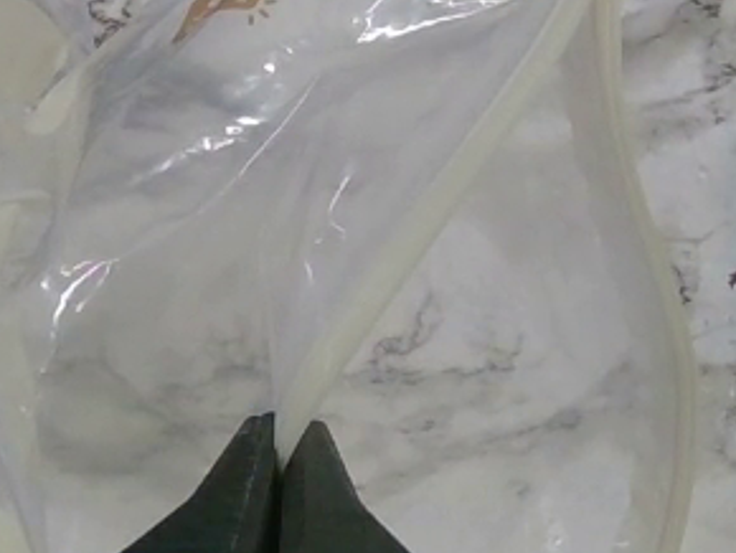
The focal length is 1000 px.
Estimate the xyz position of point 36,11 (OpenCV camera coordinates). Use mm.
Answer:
(-109, -87, 326)

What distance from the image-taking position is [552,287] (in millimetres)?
319

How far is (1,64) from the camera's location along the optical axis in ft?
1.065

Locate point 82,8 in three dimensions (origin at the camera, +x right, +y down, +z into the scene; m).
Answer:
(-0.096, -0.089, 0.332)

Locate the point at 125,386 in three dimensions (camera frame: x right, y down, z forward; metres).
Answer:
(-0.087, 0.039, 0.351)

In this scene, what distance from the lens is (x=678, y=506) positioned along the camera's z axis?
0.317m

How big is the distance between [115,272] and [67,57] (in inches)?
2.94

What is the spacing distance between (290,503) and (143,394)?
254 mm

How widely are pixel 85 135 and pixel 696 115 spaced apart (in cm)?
19.8

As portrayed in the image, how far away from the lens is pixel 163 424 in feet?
1.151

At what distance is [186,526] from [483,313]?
23.2 cm

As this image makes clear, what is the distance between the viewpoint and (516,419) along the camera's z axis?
1.067 feet

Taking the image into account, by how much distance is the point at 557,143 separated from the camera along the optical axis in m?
0.314

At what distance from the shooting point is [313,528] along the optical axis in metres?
0.097

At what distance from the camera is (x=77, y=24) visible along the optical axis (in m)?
0.332

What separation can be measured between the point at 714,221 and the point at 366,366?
0.389 feet

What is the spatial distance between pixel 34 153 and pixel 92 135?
0.021m

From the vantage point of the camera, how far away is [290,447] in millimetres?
129
